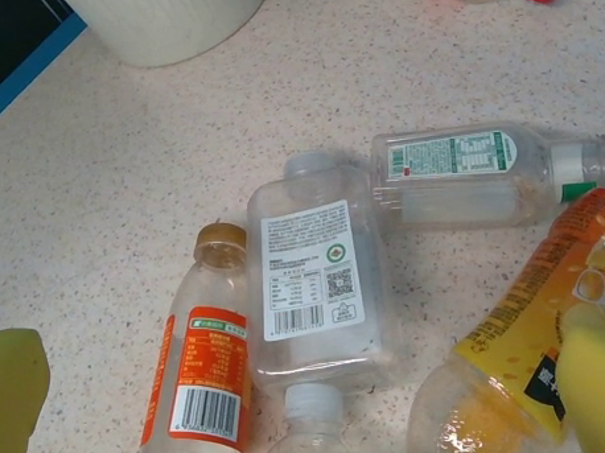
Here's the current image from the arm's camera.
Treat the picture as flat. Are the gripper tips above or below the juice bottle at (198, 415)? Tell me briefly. The gripper tips appear above the juice bottle at (198, 415) in the picture.
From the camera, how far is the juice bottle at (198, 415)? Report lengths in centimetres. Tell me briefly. Looks like 27.3 cm.
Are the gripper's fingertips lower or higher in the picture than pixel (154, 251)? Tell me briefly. In the picture, the gripper's fingertips appear lower than pixel (154, 251).
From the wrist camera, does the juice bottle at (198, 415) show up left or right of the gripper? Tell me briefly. Easy: left.
